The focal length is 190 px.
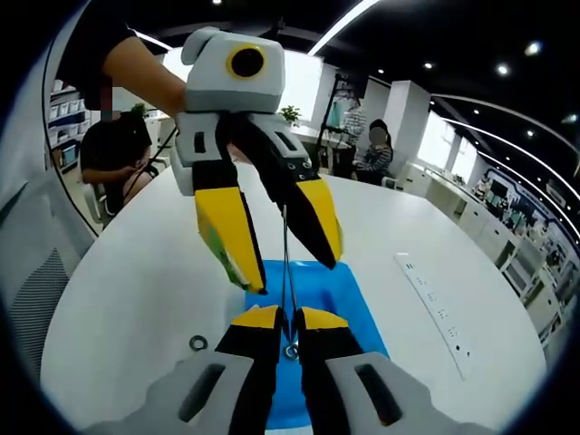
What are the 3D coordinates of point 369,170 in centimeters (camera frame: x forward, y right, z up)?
(191.7, 85.3, 54.9)

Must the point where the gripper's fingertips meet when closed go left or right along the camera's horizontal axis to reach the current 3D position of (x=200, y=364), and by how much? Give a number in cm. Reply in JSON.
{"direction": "left", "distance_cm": 3.5}

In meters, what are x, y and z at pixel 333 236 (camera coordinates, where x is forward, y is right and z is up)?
(0.102, 0.023, -0.008)

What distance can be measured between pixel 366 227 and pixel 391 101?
442.5cm

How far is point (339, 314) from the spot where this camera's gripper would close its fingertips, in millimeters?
111

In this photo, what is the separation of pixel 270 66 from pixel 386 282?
32.7cm

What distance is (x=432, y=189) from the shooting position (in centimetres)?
225.0

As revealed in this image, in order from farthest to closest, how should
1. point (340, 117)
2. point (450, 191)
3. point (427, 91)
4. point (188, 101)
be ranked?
point (427, 91) > point (450, 191) > point (340, 117) > point (188, 101)

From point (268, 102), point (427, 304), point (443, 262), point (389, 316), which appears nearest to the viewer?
point (268, 102)

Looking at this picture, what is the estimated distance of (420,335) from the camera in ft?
0.624

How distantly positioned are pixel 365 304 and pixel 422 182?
305.8 centimetres

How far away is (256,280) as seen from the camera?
0.078m

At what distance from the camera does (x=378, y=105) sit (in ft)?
11.815

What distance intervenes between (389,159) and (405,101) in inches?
94.95

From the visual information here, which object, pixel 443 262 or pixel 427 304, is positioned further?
pixel 443 262

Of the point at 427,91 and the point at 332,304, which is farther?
the point at 427,91

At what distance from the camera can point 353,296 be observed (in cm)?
19.3

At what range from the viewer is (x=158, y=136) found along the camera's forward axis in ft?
9.631

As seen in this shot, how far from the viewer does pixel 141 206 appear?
1.017 ft

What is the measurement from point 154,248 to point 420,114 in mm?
4718

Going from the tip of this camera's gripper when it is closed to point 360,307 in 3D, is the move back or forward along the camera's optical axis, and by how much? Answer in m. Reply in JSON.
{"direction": "forward", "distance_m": 0.053}

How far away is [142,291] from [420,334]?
0.377 m

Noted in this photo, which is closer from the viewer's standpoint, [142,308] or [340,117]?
[142,308]

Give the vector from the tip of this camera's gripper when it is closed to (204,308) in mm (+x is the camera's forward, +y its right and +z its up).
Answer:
(60, -103, -38)

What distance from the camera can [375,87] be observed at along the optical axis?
3.383 metres

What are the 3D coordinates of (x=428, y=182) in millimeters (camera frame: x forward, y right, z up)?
(2269, 2034, 572)

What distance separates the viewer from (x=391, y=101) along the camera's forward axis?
326.1 centimetres
